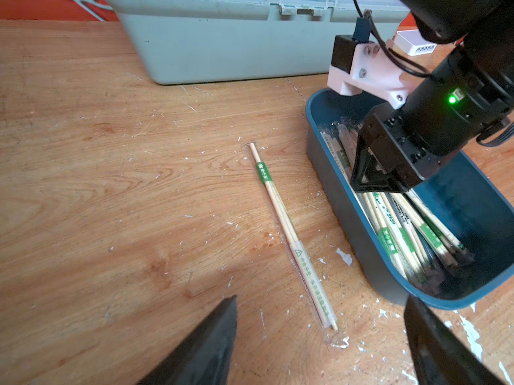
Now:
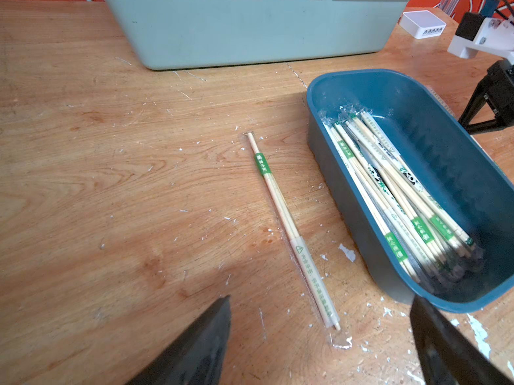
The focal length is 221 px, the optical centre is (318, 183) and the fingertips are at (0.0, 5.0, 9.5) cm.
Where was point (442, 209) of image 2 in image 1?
[434, 215]
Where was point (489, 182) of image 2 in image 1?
[478, 189]
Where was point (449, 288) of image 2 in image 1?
[439, 287]
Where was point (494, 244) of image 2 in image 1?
[483, 248]
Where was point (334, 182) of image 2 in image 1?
[332, 189]
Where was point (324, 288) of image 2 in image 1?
[322, 289]
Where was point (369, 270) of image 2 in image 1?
[365, 273]
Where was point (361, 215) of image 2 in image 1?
[357, 220]
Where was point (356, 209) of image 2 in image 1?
[352, 215]
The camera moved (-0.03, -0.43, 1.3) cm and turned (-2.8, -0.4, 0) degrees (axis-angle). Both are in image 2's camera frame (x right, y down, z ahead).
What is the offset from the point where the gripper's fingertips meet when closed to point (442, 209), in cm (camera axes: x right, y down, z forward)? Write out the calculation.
In image 1: (434, 215)
Lens distortion: small
Without the rotation = (434, 215) rotated by (2.8, 0.4, 0) degrees = (435, 204)
Shift in x = 435 - 442 = -7 px, too small to triangulate
Depth: about 24.5 cm
Right of the camera = (x - centre x) * depth / focal length = (442 - 318) * 24.5 / 221 = 13.7 cm
Down from the camera = (y - centre y) * depth / focal length = (209 - 183) * 24.5 / 221 = 2.9 cm
From the fingertips = (right, down, depth) - fingertips = (13.7, 2.9, 24.5) - (0.0, 5.0, 9.5) = (13.7, -2.1, 15.0) cm
Would closing now pinch that exact spot? no
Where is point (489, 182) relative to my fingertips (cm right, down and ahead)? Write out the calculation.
In image 1: (478, 189)
Lens distortion: small
Without the rotation = (478, 189) rotated by (2.8, 0.4, 0) degrees = (480, 178)
Shift in x = 480 - 489 = -9 px, too small to triangulate
Depth: about 23.4 cm
Right of the camera = (x - centre x) * depth / focal length = (489 - 318) * 23.4 / 221 = 18.1 cm
Down from the camera = (y - centre y) * depth / focal length = (182 - 183) * 23.4 / 221 = -0.1 cm
From the fingertips = (right, down, depth) - fingertips = (18.1, -0.1, 23.4) - (0.0, 5.0, 9.5) = (18.1, -5.1, 13.9) cm
Would closing now pinch that exact spot? no
